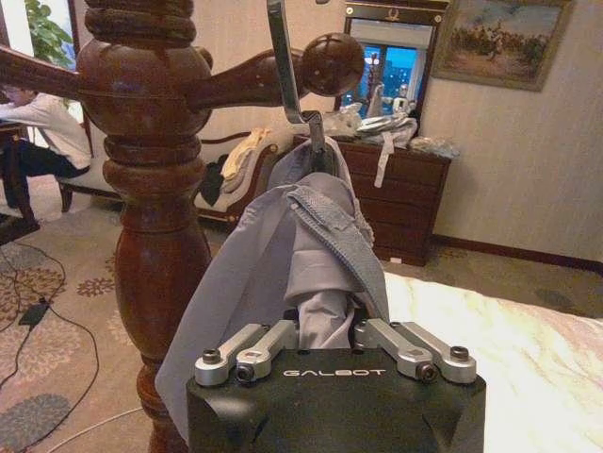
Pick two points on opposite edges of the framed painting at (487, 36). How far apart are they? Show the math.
Actual span ≈ 83.7 cm
Edge pixels: (442, 30), (556, 46)
Span in the image = sqrt((556 - 442)^2 + (46 - 30)^2) = 115 px
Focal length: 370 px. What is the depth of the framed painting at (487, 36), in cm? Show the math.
Depth = focal length * actual span / span in the image = 370 * 83.7 / 115 = 269.3 cm
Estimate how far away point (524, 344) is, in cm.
123.2
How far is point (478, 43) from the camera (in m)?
2.801
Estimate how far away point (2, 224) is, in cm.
279.2
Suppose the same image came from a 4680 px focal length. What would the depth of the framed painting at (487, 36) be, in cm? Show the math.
Depth = focal length * actual span / span in the image = 4680 * 83.7 / 115 = 3406.2 cm
